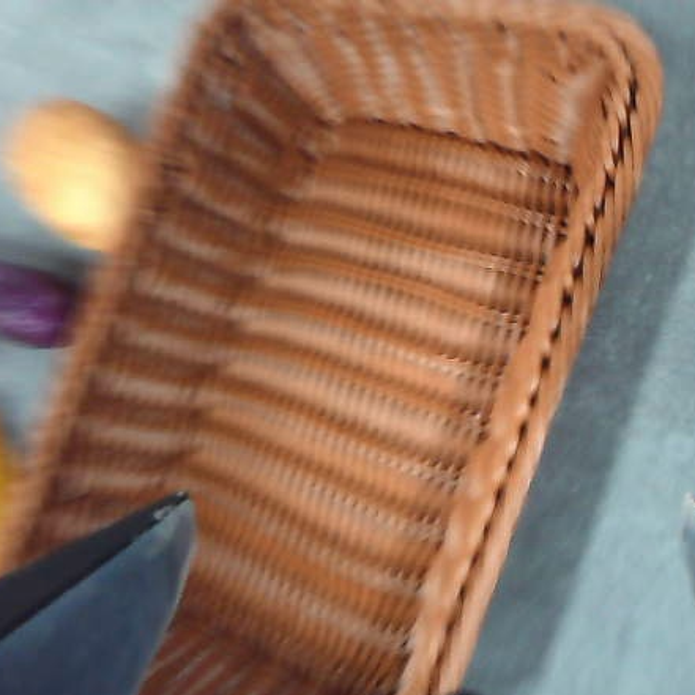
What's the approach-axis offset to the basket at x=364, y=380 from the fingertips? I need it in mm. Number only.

166

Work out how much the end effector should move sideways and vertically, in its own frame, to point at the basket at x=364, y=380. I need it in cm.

left by 3.7 / down by 3.9

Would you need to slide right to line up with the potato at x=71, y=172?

no

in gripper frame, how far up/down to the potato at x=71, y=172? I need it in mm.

up by 43

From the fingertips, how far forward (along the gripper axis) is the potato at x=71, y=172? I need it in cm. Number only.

20.3

